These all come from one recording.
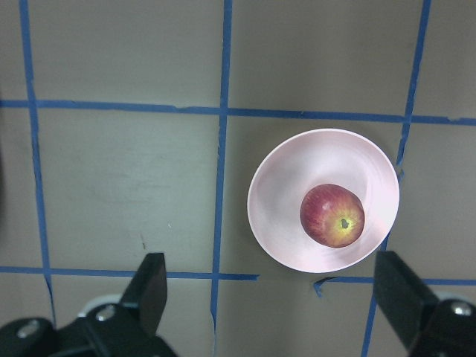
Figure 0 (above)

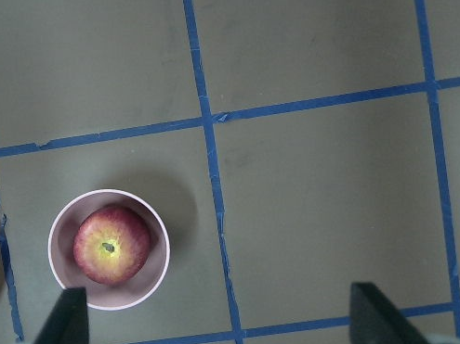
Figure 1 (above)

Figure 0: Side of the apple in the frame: right.
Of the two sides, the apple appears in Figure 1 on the left.
